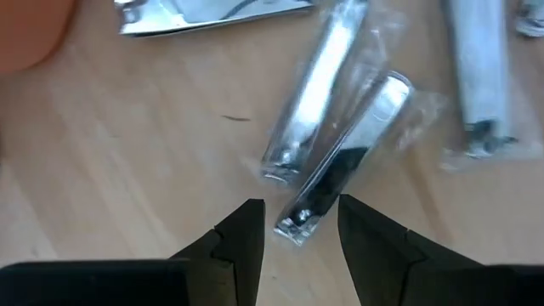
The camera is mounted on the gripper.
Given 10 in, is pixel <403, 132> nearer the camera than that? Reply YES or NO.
YES

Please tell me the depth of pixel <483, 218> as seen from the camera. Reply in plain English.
Looking through the camera, pixel <483, 218> is about 10.7 cm away.

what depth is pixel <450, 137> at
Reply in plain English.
Measured from the camera, pixel <450, 137> is 10.4 cm away.

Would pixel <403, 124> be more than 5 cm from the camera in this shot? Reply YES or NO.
YES

